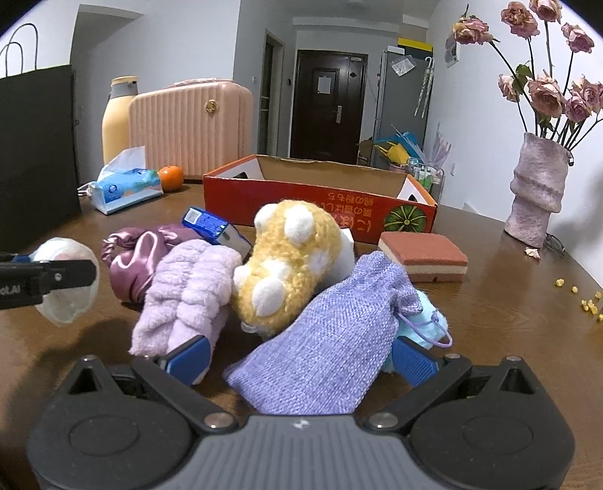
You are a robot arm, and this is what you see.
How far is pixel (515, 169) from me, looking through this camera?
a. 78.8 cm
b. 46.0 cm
b.
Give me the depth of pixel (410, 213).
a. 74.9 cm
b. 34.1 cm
b.
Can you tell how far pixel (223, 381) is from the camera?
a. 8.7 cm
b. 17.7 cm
b.
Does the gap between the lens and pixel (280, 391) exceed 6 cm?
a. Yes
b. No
a.
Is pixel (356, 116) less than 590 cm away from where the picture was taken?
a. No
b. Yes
b.
